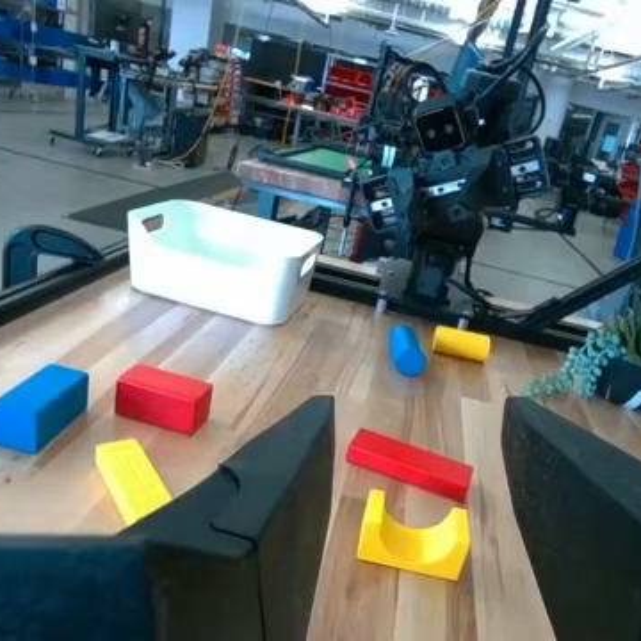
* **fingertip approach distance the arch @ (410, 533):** 189 millimeters
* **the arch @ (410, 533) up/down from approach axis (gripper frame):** down: 182 millimeters
